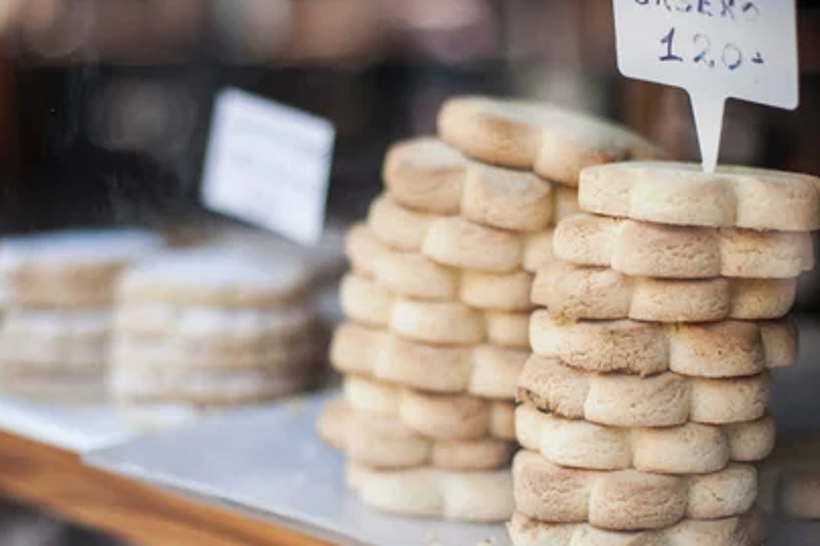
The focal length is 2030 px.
Okay, the spot at pixel 469,248 versus the spot at pixel 163,295: which one's closer to the camera? Reply in plain English.
The spot at pixel 469,248 is nearer the lens.
From where this photo was taken, how far away is the stack of cookie at 453,305 (centimeters)? Reply in plain English.
Estimated at 73.7 centimetres.
What's the distance to the white sign card at 705,23 from the camera position (centimeters)? Reply in plain English.
Estimated at 68.3 centimetres.
whether the spot at pixel 226,498 is farther from the viewer than the cookie at 658,297
Answer yes or no.
Yes
What depth does the camera see the spot at pixel 613,510 at (centimeters)? Reply in plain English.
65.6 centimetres.
